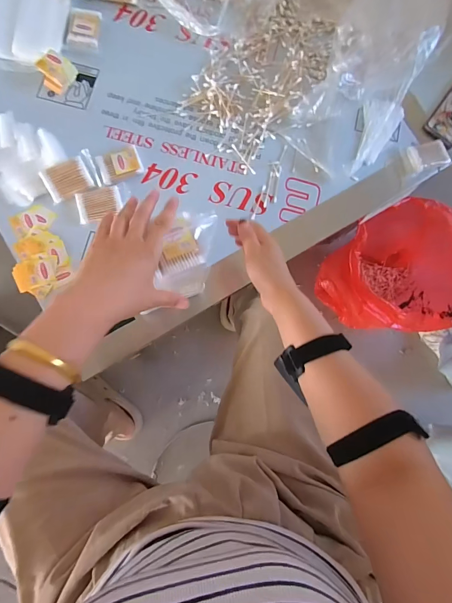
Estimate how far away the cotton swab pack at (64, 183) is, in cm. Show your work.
Edges: (45, 188), (88, 166)
Physical size: about 8.3 cm
Size in the image = sqrt((88 - 45)^2 + (188 - 166)^2) = 48 px
Focal length: about 340 px
Depth = focal length * physical size / size in the image = 340 * 8.3 / 48 = 58.8 cm
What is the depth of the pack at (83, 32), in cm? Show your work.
Edges: (86, 9), (80, 50)
Physical size: about 7.8 cm
Size in the image = sqrt((86 - 80)^2 + (50 - 9)^2) = 41 px
Depth = focal length * physical size / size in the image = 340 * 7.8 / 41 = 64.7 cm
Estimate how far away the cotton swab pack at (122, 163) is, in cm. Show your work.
Edges: (99, 173), (140, 158)
Physical size: about 7.8 cm
Size in the image = sqrt((140 - 99)^2 + (173 - 158)^2) = 44 px
Depth = focal length * physical size / size in the image = 340 * 7.8 / 44 = 60.3 cm
